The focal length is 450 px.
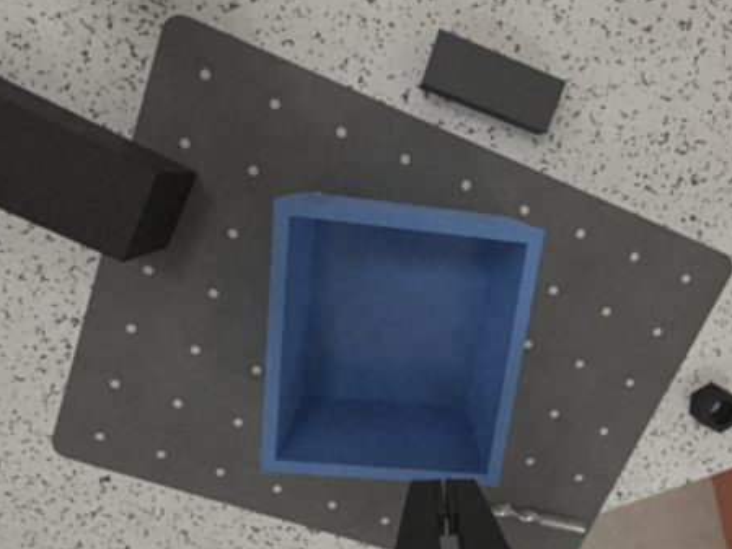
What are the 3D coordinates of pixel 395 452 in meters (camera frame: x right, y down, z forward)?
(0.020, 0.112, 0.280)

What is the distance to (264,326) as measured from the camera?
33.9cm

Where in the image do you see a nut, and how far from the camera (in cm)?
[721,414], 32.4 cm

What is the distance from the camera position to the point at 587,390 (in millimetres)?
333

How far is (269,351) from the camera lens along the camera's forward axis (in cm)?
25.3

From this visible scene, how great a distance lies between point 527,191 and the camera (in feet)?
0.998

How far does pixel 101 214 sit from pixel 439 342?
0.225m

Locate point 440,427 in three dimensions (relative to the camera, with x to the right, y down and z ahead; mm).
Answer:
(54, 109, 310)

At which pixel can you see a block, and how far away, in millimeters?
(491, 83), 274 millimeters

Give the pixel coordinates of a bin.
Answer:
(393, 338)

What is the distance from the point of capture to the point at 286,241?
239 millimetres

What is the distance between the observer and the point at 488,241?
1.020 feet

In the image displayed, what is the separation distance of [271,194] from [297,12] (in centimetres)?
11.6

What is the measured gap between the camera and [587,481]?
351 millimetres

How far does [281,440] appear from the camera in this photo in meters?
0.280
